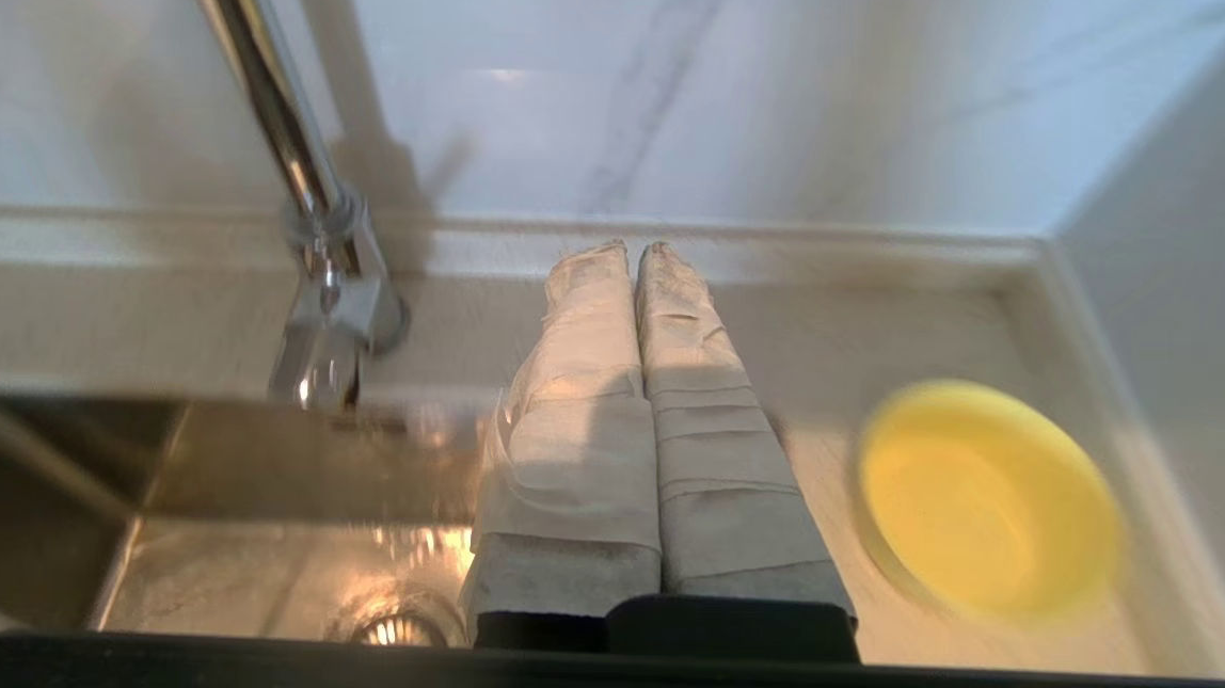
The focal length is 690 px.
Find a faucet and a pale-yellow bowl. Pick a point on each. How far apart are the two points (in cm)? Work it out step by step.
Faucet: pixel (348, 316), depth: about 38.4 cm
Pale-yellow bowl: pixel (988, 515), depth: about 36.4 cm
Difference in the image plane: about 36.3 cm
Depth difference = 38.4 - 36.4 = 2.0 cm
Straight-line distance = sqrt(difference in the image plane^2 + depth difference^2) = sqrt(36.3^2 + 2.0^2) = 36.4 cm
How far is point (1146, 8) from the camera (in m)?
0.328
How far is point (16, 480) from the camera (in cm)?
46.2
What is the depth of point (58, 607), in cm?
50.6
